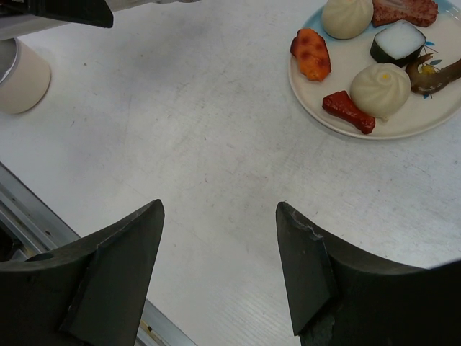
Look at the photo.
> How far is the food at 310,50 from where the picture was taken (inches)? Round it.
About 13 in from the camera.
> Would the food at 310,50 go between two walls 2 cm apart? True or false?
false
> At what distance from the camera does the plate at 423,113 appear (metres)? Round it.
The camera is 0.31 m from the plate at 423,113.
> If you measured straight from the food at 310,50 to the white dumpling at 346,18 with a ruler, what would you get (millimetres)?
It comes to 55 mm.
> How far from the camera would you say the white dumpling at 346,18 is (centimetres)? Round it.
The white dumpling at 346,18 sits about 33 cm away.
